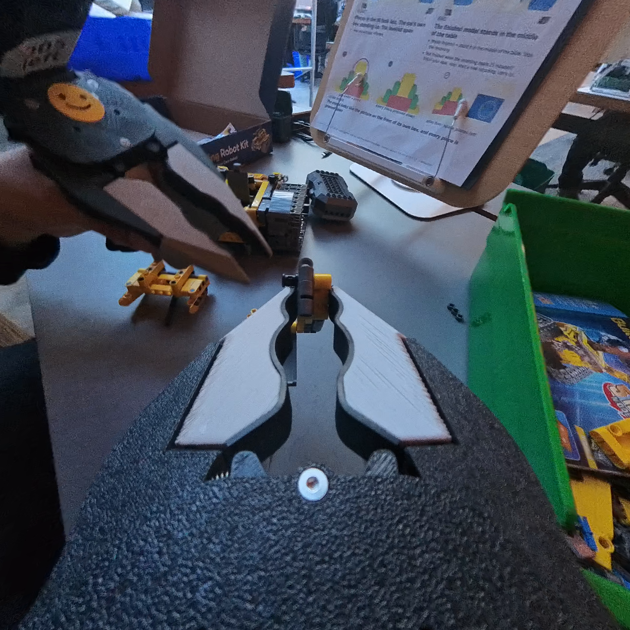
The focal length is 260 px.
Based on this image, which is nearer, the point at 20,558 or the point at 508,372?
the point at 508,372

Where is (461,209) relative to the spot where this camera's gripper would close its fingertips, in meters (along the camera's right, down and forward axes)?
(0.243, -0.160, 0.284)

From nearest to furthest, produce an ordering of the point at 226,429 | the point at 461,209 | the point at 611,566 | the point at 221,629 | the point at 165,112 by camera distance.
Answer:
the point at 221,629
the point at 226,429
the point at 611,566
the point at 461,209
the point at 165,112

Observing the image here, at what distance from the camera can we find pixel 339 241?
36.4 centimetres

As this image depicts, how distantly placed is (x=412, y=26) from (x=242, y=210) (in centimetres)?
36.1

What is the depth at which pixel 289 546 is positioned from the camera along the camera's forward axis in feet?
0.14

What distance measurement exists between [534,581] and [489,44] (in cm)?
45.1

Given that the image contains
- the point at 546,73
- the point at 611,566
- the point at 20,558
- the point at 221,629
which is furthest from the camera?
the point at 546,73

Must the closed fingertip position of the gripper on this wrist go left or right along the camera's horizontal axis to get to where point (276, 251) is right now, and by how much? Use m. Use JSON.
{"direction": "left", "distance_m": 0.049}

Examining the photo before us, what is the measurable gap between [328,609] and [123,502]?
4.3 centimetres

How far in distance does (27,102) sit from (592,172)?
2982mm

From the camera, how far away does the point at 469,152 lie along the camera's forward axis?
0.31 metres

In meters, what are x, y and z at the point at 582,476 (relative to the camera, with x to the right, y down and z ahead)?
(0.176, 0.106, 0.174)

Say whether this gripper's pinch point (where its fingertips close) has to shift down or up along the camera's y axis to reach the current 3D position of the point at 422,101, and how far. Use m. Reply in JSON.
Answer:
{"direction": "up", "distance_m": 0.262}

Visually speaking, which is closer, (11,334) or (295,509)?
(295,509)

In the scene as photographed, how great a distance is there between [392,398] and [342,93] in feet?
1.63

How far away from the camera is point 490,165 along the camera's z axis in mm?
306

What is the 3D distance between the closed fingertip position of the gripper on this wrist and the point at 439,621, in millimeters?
130

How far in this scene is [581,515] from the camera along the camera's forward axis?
6.35 inches

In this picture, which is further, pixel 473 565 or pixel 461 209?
pixel 461 209

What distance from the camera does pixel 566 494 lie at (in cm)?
9.2

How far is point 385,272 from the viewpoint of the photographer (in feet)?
1.07

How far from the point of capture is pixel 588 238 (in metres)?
0.25

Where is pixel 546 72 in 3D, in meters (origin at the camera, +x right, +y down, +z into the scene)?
(0.235, -0.245, 0.268)

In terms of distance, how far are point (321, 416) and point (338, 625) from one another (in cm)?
17.6

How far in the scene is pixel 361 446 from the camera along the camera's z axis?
0.236 feet

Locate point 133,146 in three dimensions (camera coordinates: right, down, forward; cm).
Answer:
(-11.7, -10.9, 17.0)
